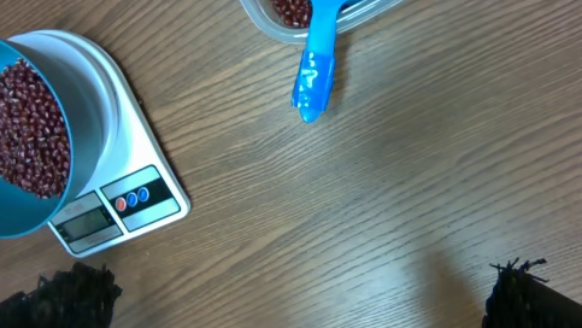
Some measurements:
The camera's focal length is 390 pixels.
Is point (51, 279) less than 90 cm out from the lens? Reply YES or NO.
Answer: YES
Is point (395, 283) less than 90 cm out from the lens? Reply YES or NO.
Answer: YES
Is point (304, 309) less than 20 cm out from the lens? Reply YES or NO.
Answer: NO
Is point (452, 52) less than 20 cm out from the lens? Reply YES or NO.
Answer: NO
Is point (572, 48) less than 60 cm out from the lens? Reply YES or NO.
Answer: YES
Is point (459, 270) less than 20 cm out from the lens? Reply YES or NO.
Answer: NO
